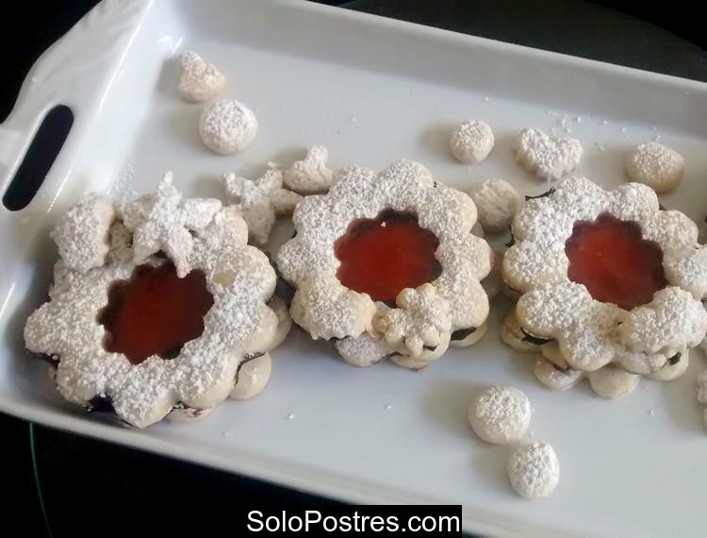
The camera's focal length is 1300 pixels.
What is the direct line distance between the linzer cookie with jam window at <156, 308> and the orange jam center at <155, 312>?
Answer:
0.2 cm.
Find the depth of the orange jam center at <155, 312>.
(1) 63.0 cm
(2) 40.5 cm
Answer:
2
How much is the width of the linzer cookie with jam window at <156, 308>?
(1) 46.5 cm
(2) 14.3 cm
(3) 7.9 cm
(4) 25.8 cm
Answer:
3
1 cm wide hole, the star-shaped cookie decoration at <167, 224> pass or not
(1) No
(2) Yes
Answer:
1
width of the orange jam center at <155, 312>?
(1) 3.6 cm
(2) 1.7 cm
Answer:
1
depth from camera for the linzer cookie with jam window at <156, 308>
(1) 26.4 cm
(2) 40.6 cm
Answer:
2
